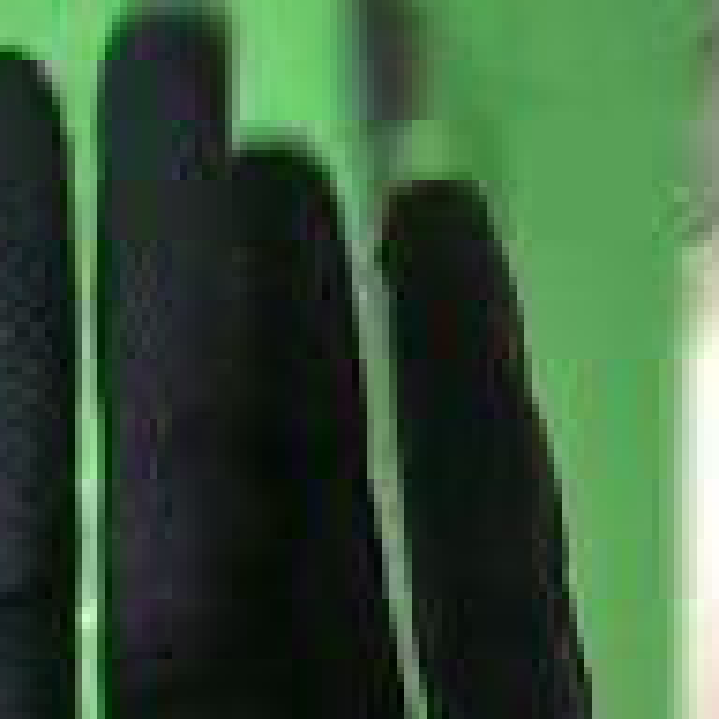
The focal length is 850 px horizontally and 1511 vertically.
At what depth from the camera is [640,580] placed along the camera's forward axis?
1.483 metres

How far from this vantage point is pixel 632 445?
144.3cm

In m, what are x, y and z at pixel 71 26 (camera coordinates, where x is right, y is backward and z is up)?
(-0.373, -1.086, 0.241)

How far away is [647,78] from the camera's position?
1.388 m

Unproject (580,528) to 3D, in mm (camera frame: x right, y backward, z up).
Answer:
(364, -1427, -160)

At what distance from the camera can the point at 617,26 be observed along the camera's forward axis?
1.364 m

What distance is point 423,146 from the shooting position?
50.47 inches

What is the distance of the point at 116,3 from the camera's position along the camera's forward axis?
111.2 cm

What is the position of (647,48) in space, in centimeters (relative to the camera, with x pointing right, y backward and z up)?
(44.9, -138.6, 27.2)

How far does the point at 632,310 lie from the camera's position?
1414 mm

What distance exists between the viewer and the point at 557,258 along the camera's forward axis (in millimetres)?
1359

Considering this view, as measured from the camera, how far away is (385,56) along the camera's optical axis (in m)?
0.383
